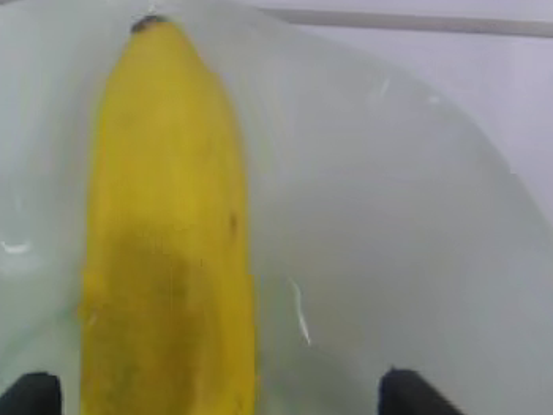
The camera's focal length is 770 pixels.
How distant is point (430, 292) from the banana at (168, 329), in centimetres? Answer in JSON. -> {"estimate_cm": 7.4}
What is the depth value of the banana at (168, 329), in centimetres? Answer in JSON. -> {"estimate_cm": 15.7}
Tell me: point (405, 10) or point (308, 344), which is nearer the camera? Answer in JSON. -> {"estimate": "point (308, 344)"}
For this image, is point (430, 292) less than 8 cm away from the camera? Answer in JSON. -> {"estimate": false}
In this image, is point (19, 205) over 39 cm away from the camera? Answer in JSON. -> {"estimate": false}
